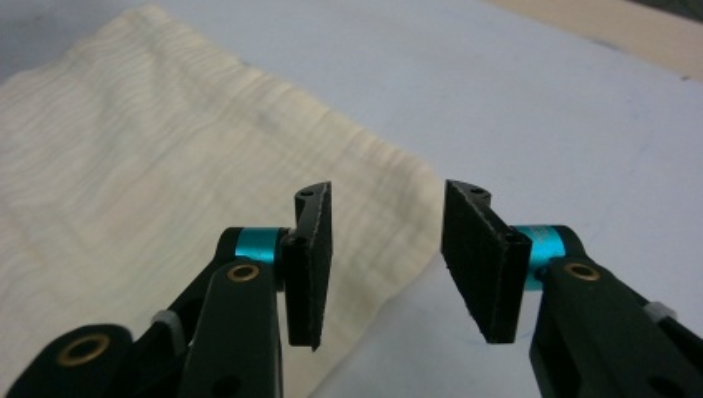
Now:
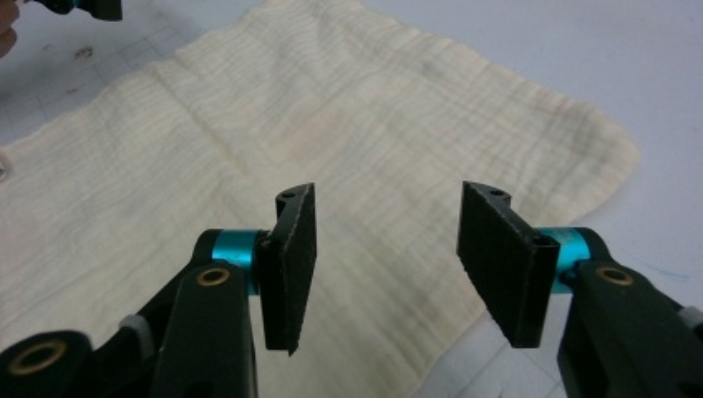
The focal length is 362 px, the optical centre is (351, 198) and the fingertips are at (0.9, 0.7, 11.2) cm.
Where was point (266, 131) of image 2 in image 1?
[81, 205]
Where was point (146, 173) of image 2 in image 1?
out of view
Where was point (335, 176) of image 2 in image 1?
[156, 259]
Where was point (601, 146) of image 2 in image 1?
[419, 211]
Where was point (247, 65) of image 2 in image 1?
[67, 117]
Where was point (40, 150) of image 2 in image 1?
out of view
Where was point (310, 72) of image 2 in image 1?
[138, 126]
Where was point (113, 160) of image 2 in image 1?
out of view
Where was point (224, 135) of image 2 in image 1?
[25, 216]
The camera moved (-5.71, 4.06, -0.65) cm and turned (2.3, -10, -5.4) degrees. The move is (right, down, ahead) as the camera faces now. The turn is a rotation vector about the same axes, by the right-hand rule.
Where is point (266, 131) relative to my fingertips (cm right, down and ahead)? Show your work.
Same point in image 1: (81, 205)
Lens distortion: small
Without the rotation = (81, 205) rotated by (-2.3, 10, 5.4) degrees = (169, 198)
Parallax in x = 169 - 266 = -97 px
Pixels from centre = 169 - 351 = -182 px
Depth = (focal length * move right - pixels from centre * move ahead) / parallax = (362 * (-5.71) - (-182) * (-0.65)) / (-97) = (-2067.02 - 118.3) / (-97) = -2185.32 / (-97) = 22.5 cm
Right of the camera = (x - centre x) * depth / focal length = (266 - 351) * 22.5 / 362 = -5.3 cm
Down from the camera = (y - centre y) * depth / focal length = (131 - 198) * 22.5 / 362 = -4.2 cm
From the fingertips = (right, down, depth) - fingertips = (-5.3, -4.2, 22.5) - (0.9, 0.7, 11.2) = (-6.2, -4.9, 11.3) cm
If I closed now, would that point be between the fingertips? no
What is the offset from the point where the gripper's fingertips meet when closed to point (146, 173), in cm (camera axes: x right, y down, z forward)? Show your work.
Same point in image 1: out of view, so can't triangulate
Depth by eye ~ 21.5 cm
Right of the camera = (x - centre x) * depth / focal length = (146 - 351) * 21.5 / 362 = -12.2 cm
Down from the camera = (y - centre y) * depth / focal length = (173 - 198) * 21.5 / 362 = -1.5 cm
From the fingertips = (right, down, depth) - fingertips = (-12.2, -1.5, 21.5) - (0.9, 0.7, 11.2) = (-13.1, -2.2, 10.3) cm
If I closed now, would that point be between the fingertips? no
